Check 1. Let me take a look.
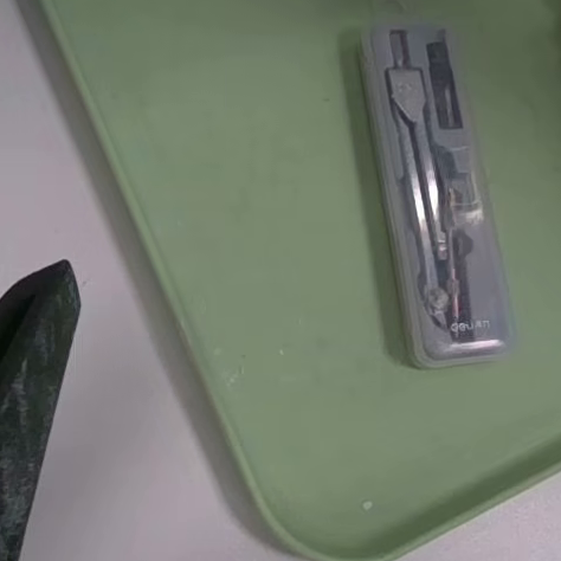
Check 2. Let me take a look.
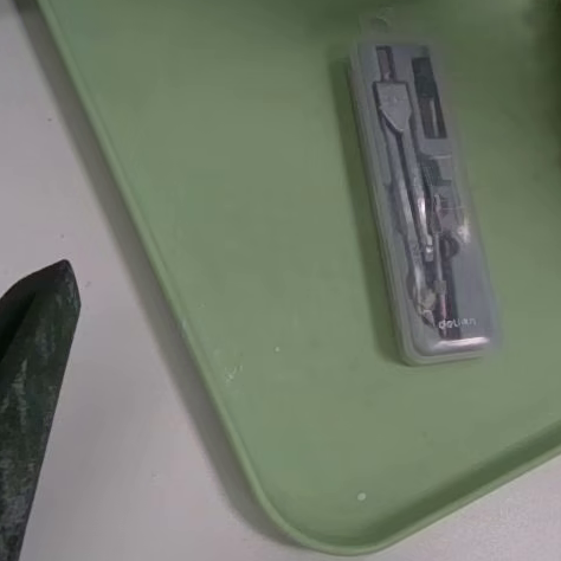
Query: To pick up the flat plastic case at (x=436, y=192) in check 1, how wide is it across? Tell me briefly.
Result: Probably around 34 millimeters.
